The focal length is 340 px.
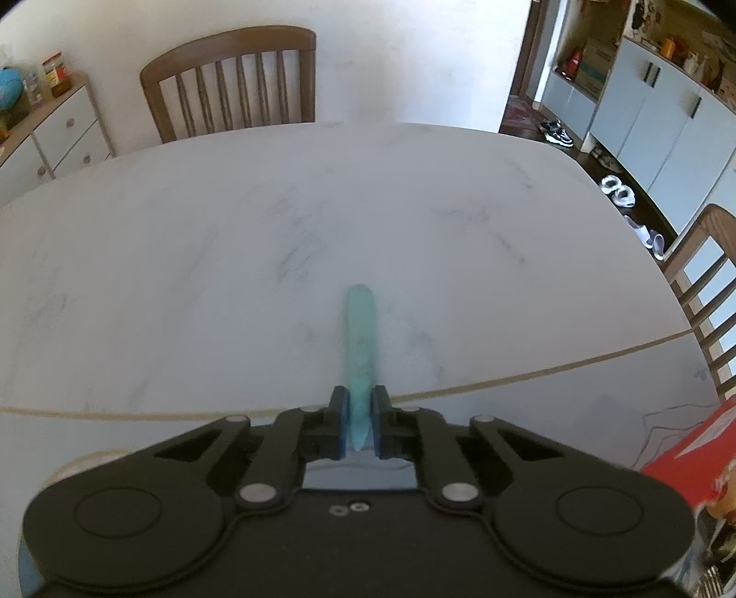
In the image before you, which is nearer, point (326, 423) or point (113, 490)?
point (113, 490)

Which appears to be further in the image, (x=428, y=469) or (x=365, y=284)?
(x=365, y=284)

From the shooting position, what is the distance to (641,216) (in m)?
1.41

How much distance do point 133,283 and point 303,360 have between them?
0.14m

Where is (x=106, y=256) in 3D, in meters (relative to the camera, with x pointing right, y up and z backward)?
(-0.199, 0.045, -0.213)

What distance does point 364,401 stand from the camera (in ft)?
0.49

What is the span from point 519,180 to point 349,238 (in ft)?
0.59

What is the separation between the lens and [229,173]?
26.3cm

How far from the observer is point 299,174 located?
10.34 inches

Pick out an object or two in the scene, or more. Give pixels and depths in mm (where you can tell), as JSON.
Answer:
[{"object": "slim turquoise stick", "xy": [360, 350], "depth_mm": 176}, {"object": "red box", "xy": [690, 459]}]

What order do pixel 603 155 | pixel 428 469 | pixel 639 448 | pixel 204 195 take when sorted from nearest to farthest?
pixel 428 469 → pixel 639 448 → pixel 204 195 → pixel 603 155

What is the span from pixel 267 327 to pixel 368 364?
61 millimetres

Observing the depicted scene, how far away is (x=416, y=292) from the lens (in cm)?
20.4

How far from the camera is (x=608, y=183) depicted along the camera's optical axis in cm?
152.2

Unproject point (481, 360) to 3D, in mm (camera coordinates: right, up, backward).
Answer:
(67, -25, -181)

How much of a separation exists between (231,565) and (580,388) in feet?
0.67

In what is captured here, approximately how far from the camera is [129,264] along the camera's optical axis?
0.687ft

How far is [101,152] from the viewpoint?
0.72m
